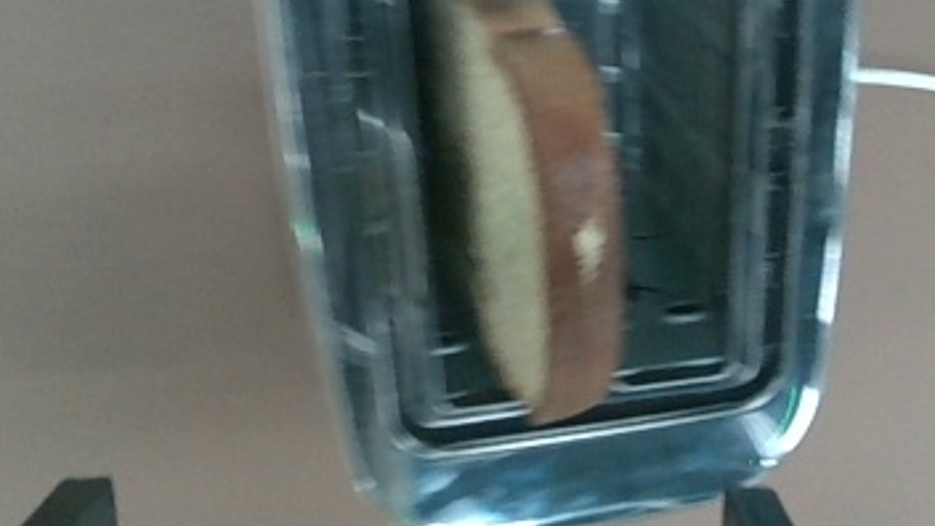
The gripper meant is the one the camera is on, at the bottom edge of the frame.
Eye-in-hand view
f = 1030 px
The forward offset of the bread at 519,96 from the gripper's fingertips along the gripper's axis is 3 inches.
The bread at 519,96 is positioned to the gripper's right.
